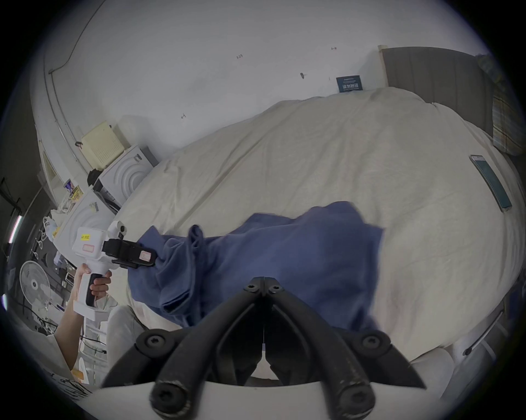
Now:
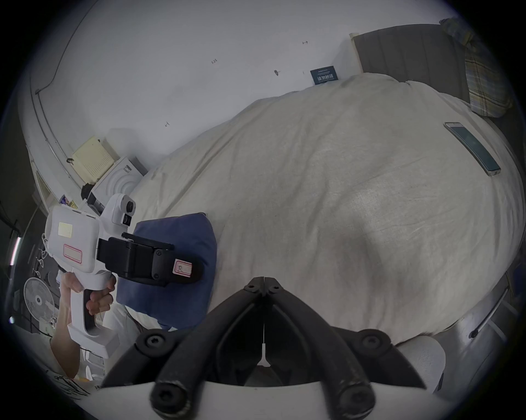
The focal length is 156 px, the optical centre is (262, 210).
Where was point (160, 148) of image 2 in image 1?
[174, 140]
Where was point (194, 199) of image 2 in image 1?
[223, 203]
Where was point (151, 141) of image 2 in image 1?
[164, 132]
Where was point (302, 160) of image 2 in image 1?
[350, 179]
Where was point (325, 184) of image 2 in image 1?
[376, 209]
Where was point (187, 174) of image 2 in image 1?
[210, 173]
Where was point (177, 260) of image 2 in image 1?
moved
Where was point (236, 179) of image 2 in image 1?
[274, 187]
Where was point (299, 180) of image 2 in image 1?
[350, 200]
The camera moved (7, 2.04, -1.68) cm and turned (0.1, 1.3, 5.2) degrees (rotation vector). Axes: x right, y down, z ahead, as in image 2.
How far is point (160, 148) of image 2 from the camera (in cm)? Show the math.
In image 1: (174, 140)
Lens distortion: too large to triangulate
Depth ≈ 124.1 cm
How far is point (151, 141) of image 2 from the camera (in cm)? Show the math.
In image 1: (164, 132)
Lens distortion: too large to triangulate
Depth ≈ 118.0 cm
